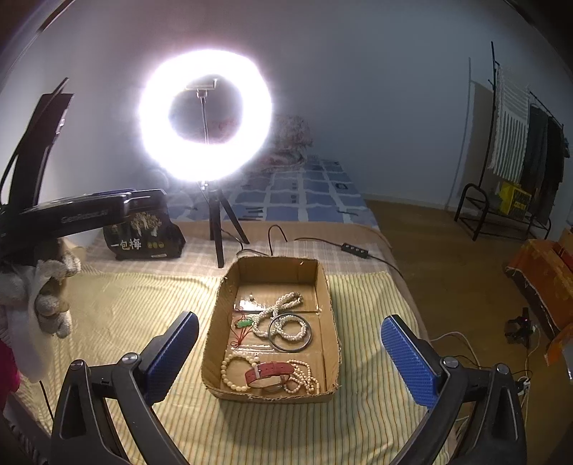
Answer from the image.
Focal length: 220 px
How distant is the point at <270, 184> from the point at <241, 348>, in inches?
33.0 in

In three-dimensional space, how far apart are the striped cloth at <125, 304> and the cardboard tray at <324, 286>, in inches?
16.7 in

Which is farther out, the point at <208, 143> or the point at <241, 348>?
the point at <208, 143>

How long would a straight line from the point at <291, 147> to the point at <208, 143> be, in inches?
31.0 in

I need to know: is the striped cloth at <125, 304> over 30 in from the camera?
no

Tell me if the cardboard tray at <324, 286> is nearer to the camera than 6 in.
no

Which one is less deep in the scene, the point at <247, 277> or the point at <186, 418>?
the point at <186, 418>

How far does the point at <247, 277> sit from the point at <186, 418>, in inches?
11.6 in

